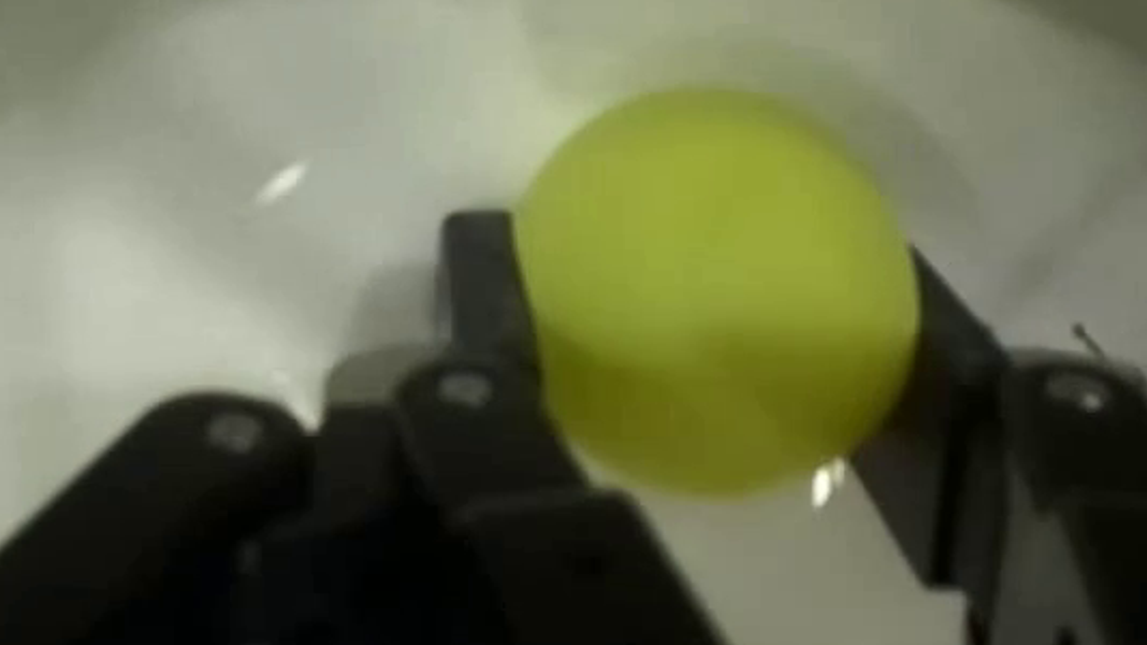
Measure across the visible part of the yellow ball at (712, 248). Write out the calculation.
Physical size ≈ 4.0 cm
Opposite edges: (677, 89), (766, 488)
Apparent size = √((766 − 677)² + (488 − 89)²) = 409 px
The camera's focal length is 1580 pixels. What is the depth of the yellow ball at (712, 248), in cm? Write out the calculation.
Distance = focal length × physical size / apparent size = 1580 × 4.0 / 409 = 15.5 cm
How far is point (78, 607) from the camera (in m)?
0.100
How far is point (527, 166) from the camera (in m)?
0.172
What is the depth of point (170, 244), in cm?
16.9
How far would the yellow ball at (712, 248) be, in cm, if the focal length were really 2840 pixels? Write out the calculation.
Distance = focal length × physical size / apparent size = 2840 × 4.0 / 409 = 27.8 cm
